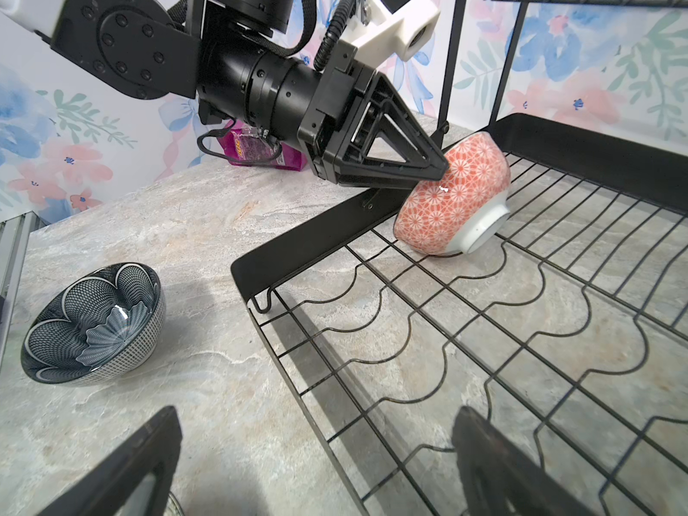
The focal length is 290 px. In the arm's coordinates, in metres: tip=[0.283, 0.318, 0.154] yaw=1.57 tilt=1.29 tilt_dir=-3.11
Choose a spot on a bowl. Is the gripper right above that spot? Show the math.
Bowl: at (453, 196)
Where the gripper would land: (344, 508)
Offset right in the image ≈ 0.104 m
Offset up in the image ≈ 0.172 m
Image right, in the arm's axes = (cos(yaw), sin(yaw)) = (cos(1.57), sin(1.57)) = (0.001, 1.000)
Image up, in the arm's axes = (-sin(yaw), cos(yaw)) = (-1.000, 0.001)
Move = offset right × image right + offset up × image up = 0.104 × (0.001, 1.000) + 0.172 × (-1.000, 0.001) = (-0.172, 0.104) m
Goal = tip + move = (0.283, 0.318) + (-0.172, 0.104) = (0.111, 0.422) m
Length of the move = √((-0.172)² + 0.104²) = 0.201 m
Lined up (within 0.02 m)? 0.201 ≥ 0.02, so no
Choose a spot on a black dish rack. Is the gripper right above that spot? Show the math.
Black dish rack: at (304, 233)
Where the gripper would land: (344, 508)
Offset right in the image ≈ -0.026 m
Offset up in the image ≈ 0.188 m
Image right, in the arm's axes = (cos(yaw), sin(yaw)) = (cos(1.57), sin(1.57)) = (0.001, 1.000)
Image up, in the arm's axes = (-sin(yaw), cos(yaw)) = (-1.000, 0.001)
Move = offset right × image right + offset up × image up = -0.026 × (0.001, 1.000) + 0.188 × (-1.000, 0.001) = (-0.188, -0.026) m
Goal = tip + move = (0.283, 0.318) + (-0.188, -0.026) = (0.095, 0.292) m
Length of the move = √((-0.188)² + (-0.026)²) = 0.190 m
Lined up (within 0.02 m)? 0.190 ≥ 0.02, so no
